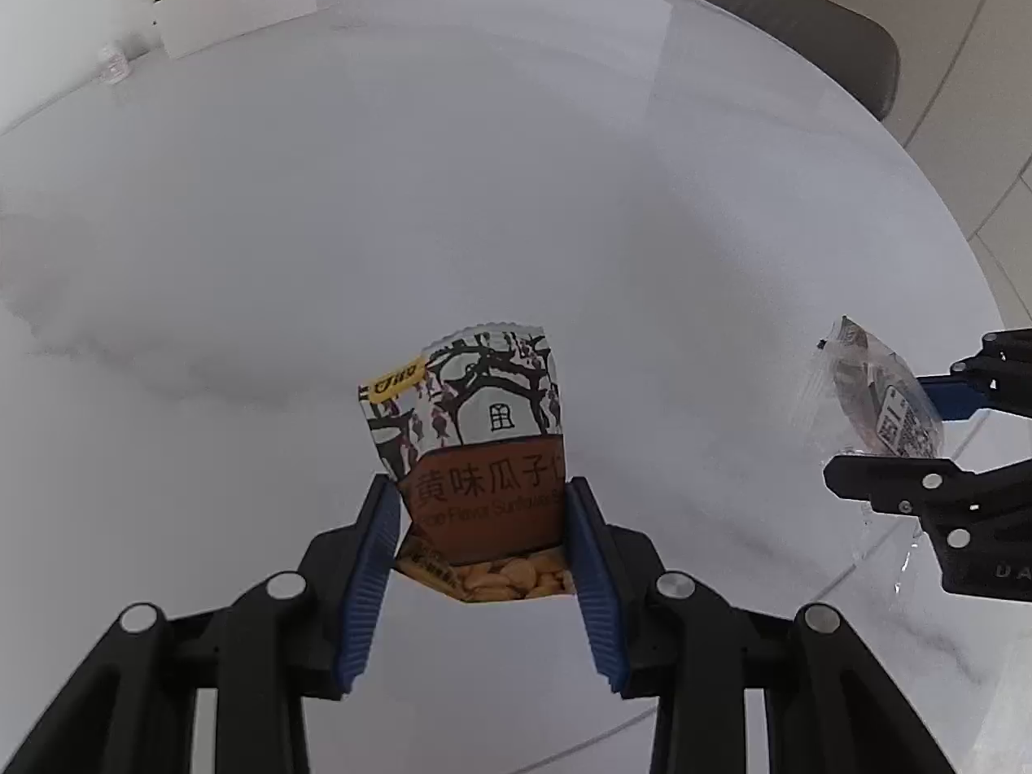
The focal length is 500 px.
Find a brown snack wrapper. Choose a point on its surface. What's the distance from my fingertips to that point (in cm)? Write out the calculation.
Where the fingertips would meet: pixel (476, 506), depth ≈ 13.1 cm
Brown snack wrapper: pixel (466, 430), depth ≈ 11.7 cm
Ahead = object depth - fingertip depth = 11.7 - 13.1 = -1.4 cm
Right of the fingertips ≈ -0.2 cm
Down from the fingertips ≈ -2.2 cm
Distance = sqrt(ahead^2 + right^2 + down^2) = sqrt((-1.4)^2 + (-0.2)^2 + (-2.2)^2) = 2.6 cm
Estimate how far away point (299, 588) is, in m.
0.075
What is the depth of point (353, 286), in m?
0.267
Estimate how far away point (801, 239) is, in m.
0.299
